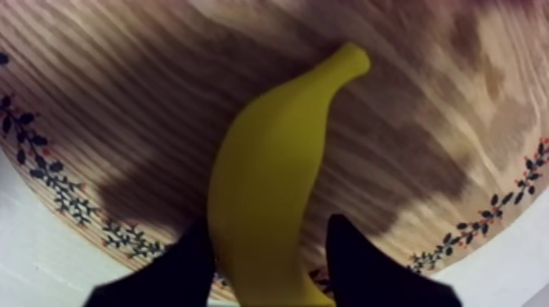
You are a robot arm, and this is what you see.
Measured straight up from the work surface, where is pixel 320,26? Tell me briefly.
It's 0.0 cm up.

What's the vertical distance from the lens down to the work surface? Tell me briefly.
The camera is at 10.4 cm.

